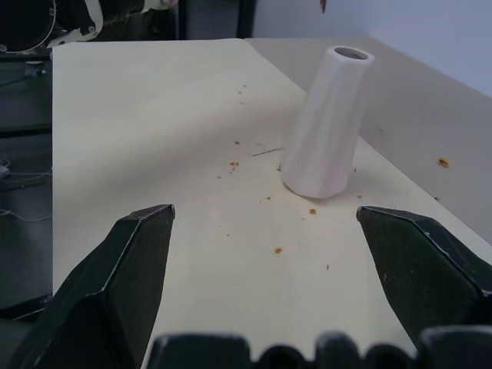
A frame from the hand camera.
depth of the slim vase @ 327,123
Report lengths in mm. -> It's roughly 279 millimetres from the lens.
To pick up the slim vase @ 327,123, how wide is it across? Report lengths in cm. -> Probably around 5.8 centimetres.
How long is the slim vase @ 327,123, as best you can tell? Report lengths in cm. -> It's about 14.9 centimetres long.
